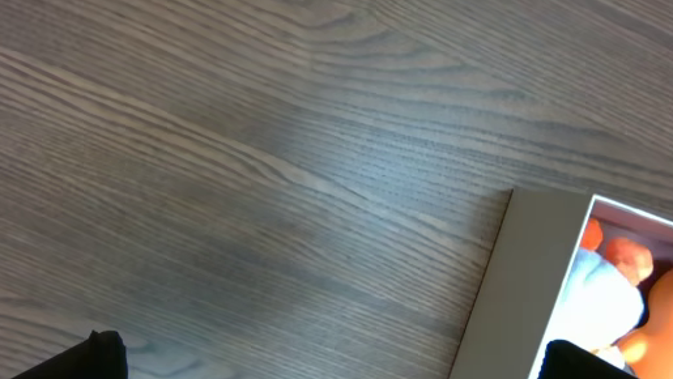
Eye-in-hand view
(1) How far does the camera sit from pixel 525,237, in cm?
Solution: 29.7 cm.
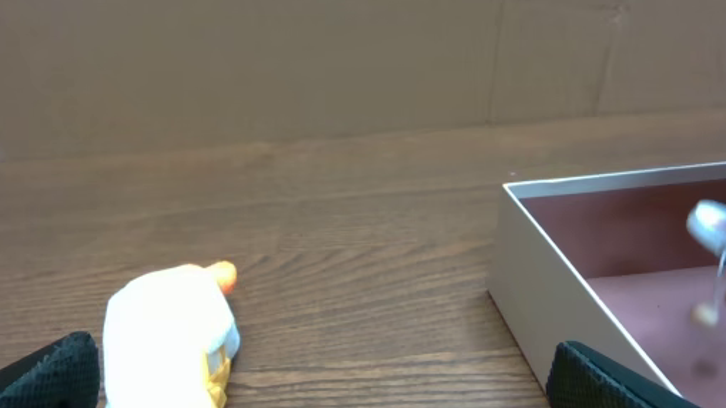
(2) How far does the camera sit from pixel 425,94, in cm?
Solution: 59.9 cm.
